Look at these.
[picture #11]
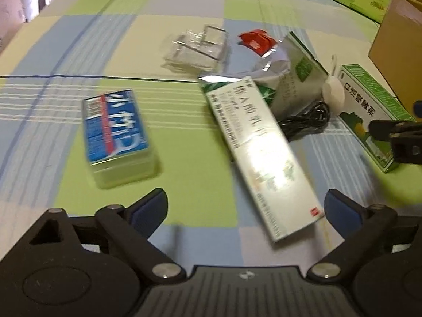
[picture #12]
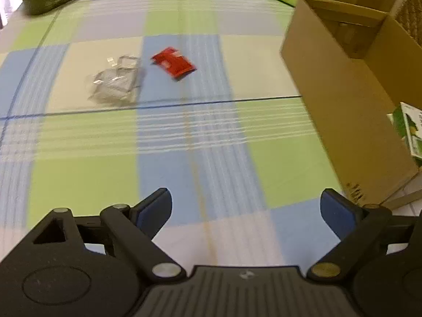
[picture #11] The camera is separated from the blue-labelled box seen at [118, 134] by 192 mm.
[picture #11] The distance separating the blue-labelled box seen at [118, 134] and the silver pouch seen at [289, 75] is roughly 164 mm.
